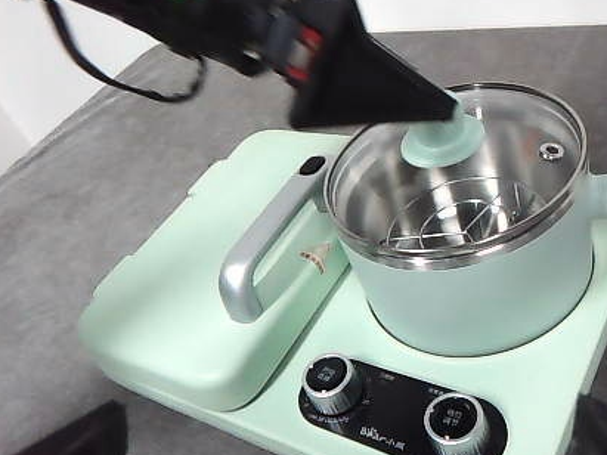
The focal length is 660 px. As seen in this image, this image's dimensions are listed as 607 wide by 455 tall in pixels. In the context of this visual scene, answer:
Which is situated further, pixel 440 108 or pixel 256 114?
pixel 256 114

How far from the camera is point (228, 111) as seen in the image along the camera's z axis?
0.868 m

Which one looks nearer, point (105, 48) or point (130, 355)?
point (130, 355)

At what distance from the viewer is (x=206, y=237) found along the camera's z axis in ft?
1.747

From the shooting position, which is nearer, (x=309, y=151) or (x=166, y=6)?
(x=166, y=6)

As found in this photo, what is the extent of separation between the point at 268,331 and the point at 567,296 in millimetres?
191

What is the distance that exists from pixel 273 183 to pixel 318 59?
0.236m

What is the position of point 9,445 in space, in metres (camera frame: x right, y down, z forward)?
(-0.241, 0.180, 0.561)

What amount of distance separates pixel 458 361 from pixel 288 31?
0.216 meters

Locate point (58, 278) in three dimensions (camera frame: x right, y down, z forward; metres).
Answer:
(-0.255, 0.054, 0.717)

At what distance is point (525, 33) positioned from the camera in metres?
0.761

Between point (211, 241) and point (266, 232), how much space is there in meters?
0.092

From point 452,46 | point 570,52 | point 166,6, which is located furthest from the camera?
point 452,46

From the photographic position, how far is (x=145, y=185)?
2.623ft

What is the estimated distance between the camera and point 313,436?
401 mm

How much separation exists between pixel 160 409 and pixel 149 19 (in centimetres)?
32.0

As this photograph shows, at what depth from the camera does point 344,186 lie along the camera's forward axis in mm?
423

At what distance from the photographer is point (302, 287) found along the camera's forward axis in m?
0.461

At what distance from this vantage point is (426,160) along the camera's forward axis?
1.245 ft

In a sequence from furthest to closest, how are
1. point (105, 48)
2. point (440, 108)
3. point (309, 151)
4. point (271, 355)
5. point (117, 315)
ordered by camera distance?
point (105, 48) > point (309, 151) > point (117, 315) > point (271, 355) > point (440, 108)

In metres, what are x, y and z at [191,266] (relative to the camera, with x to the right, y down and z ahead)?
(-0.085, 0.030, 0.512)

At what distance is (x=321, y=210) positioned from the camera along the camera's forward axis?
479 mm
